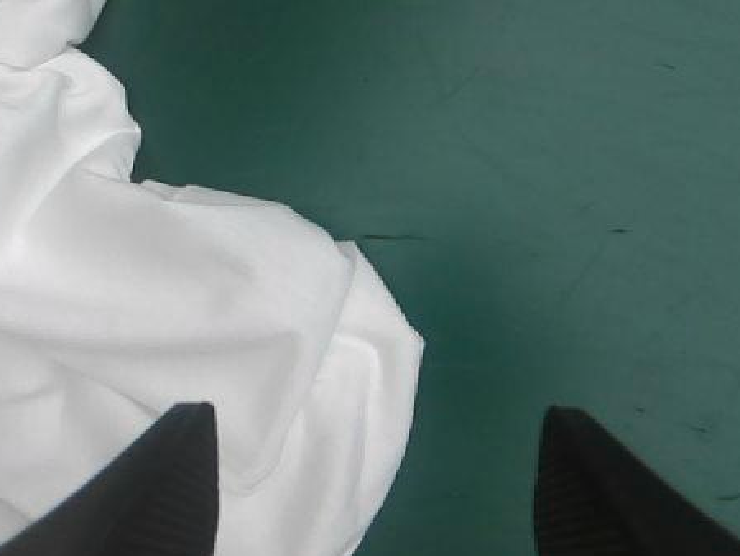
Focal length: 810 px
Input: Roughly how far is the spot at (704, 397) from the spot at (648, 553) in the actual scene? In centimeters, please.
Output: 19.8 cm
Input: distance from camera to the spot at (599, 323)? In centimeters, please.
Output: 26.5 cm
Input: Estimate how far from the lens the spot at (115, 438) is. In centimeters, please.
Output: 26.5 cm
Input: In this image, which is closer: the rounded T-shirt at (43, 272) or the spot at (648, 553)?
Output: The spot at (648, 553)
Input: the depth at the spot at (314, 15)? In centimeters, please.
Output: 26.9 cm
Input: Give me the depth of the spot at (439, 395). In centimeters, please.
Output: 27.0 cm
